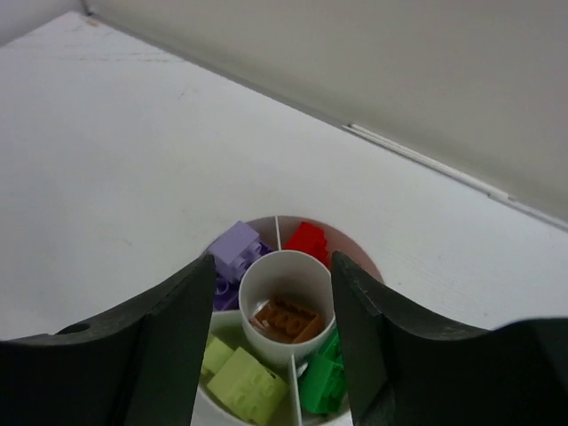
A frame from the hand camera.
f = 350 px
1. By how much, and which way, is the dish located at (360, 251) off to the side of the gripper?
right 6.2 cm
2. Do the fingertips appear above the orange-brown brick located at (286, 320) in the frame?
yes
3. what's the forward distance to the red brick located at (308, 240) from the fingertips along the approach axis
approximately 7.5 cm
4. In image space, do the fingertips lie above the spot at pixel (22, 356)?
yes
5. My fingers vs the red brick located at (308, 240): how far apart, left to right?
right 2.3 cm
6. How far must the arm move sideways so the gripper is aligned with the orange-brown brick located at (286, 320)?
right 0.6 cm
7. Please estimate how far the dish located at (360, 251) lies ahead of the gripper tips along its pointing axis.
approximately 6.8 cm
